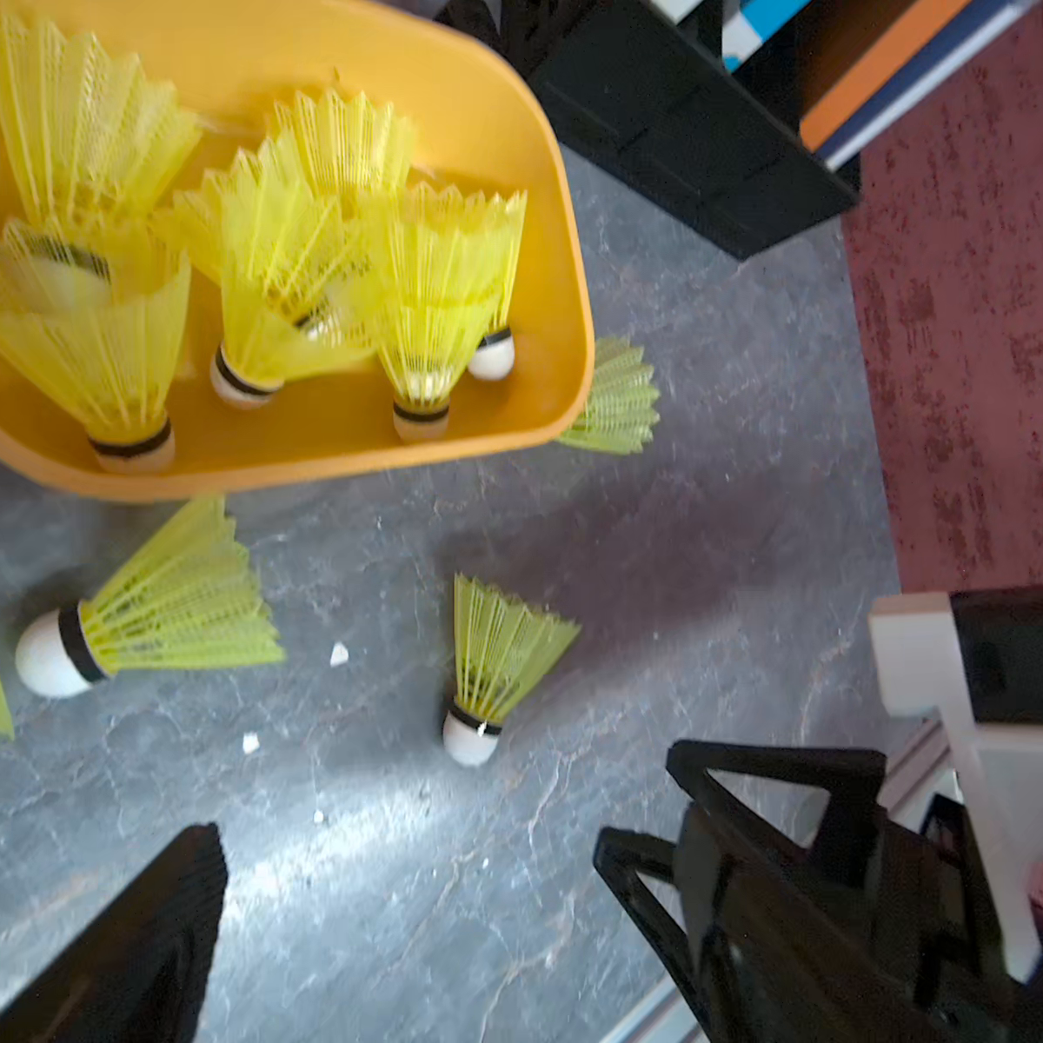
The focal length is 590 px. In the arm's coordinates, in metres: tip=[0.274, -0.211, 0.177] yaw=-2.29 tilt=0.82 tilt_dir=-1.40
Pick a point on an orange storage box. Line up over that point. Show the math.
Orange storage box: at (242, 52)
Going straight down, the gripper lands at: (218, 705)
Error right in the image ≈ -0.012 m, ignoring height (the point only appears right of the landing spot because of the viewpoint)
Error up in the image ≈ 0.229 m
Image right, in the arm's axes = (cos(yaw), sin(yaw)) = (cos(-2.29), sin(-2.29)) = (-0.659, -0.752)
Image up, in the arm's axes = (-sin(yaw), cos(yaw)) = (0.752, -0.659)
Move = error right × image right + error up × image up = -0.012 × (-0.659, -0.752) + 0.229 × (0.752, -0.659) = (0.180, -0.142) m
New position = tip + move = (0.274, -0.211) + (0.180, -0.142) = (0.454, -0.353) m
Distance to move = √(0.180² + (-0.142)²) = 0.229 m
Lined up already (within 0.02 m)? 0.229 ≥ 0.02, so no
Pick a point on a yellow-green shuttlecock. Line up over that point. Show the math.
Yellow-green shuttlecock: at (514, 639)
Going straight down, the gripper lands at: (218, 705)
Error right in the image ≈ 0.114 m
Error up in the image ≈ 0.021 m
Image right, in the arm's axes = (cos(yaw), sin(yaw)) = (cos(-2.29), sin(-2.29)) = (-0.659, -0.752)
Image up, in the arm's axes = (-sin(yaw), cos(yaw)) = (0.752, -0.659)
Move = error right × image right + error up × image up = 0.114 × (-0.659, -0.752) + 0.021 × (0.752, -0.659) = (-0.059, -0.100) m
New position = tip + move = (0.274, -0.211) + (-0.059, -0.100) = (0.215, -0.311) m
Distance to move = √((-0.059)² + (-0.100)²) = 0.116 m
Lined up already (within 0.02 m)? 0.116 ≥ 0.02, so no
